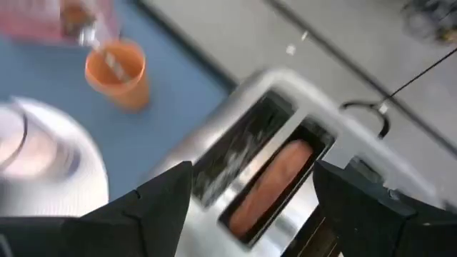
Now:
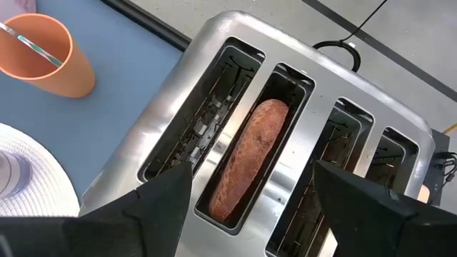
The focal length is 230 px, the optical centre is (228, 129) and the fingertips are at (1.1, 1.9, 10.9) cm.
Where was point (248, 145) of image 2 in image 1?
[272, 176]
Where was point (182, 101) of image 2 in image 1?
[221, 133]
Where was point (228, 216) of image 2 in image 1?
[245, 233]
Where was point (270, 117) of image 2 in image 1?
[295, 157]
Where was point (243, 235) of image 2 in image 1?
[256, 252]
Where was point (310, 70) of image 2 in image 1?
[333, 128]
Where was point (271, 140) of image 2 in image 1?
[292, 176]
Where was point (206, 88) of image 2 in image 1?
[243, 127]
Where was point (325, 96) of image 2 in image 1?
[343, 150]
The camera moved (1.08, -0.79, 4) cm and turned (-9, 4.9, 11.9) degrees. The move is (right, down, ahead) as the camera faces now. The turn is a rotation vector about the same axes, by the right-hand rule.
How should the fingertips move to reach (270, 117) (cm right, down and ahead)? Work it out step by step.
Same point in image 1: (295, 157)
Lens distortion: small
Corrected for the turn = (295, 157) rotated by (9, -4.9, -11.9) degrees = (275, 109)
Shift in y = 109 − 117 = -8 px, too small to triangulate
Depth by eye ≈ 15.6 cm
Right of the camera = (x − centre x) × depth ÷ focal length = (270 − 228) × 15.6 ÷ 230 = 2.8 cm
Down from the camera = (y − centre y) × depth ÷ focal length = (117 − 129) × 15.6 ÷ 230 = -0.8 cm
From the fingertips = (right, down, depth) − fingertips = (2.8, -0.8, 15.6) − (1.1, 1.9, 10.9) = (1.7, -2.7, 4.7) cm
Between the fingers? no
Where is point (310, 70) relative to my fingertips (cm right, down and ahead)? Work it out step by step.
Same point in image 1: (333, 128)
Lens distortion: small
Corrected for the turn = (333, 128) rotated by (9, -4.9, -11.9) degrees = (306, 73)
Shift in x = 306 − 310 = -4 px, too small to triangulate
Depth by eye ≈ 19.8 cm
Right of the camera = (x − centre x) × depth ÷ focal length = (310 − 228) × 19.8 ÷ 230 = 7.1 cm
Down from the camera = (y − centre y) × depth ÷ focal length = (70 − 129) × 19.8 ÷ 230 = -5.1 cm
From the fingertips = (right, down, depth) − fingertips = (7.1, -5.1, 19.8) − (1.1, 1.9, 10.9) = (6.0, -7.0, 8.9) cm
Between the fingers? no
